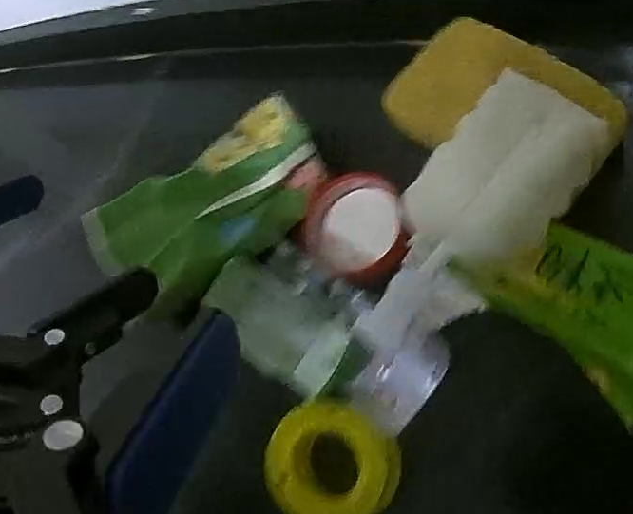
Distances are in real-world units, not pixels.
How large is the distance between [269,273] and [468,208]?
11.0 cm

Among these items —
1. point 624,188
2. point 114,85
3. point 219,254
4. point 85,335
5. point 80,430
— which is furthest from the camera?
point 114,85

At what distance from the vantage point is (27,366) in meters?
0.154

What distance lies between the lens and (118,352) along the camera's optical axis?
0.331m

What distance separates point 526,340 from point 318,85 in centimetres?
18.3

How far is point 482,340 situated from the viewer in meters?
0.242

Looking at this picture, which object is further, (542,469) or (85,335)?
(542,469)

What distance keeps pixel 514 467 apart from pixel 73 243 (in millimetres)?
305

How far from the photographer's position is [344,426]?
23.8 centimetres

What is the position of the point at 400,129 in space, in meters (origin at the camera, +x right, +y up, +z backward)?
(0.043, 0.065, -0.291)

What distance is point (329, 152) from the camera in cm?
30.6

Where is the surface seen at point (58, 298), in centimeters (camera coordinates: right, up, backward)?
(-17.6, -3.3, -36.9)

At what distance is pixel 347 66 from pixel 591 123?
0.540 ft

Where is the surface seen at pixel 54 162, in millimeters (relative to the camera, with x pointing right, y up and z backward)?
(-206, 63, -418)

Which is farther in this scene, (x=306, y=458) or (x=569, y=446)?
(x=306, y=458)

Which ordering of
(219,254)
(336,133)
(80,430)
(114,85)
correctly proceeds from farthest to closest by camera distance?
(114,85) → (336,133) → (219,254) → (80,430)

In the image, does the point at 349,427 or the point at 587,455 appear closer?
the point at 587,455

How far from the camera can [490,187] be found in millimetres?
193

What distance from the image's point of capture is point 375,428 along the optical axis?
0.235m

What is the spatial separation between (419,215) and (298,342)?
0.086 metres

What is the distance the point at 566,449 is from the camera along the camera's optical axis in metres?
0.213

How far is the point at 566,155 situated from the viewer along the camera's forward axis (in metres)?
0.187

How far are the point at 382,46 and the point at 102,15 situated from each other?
223 mm
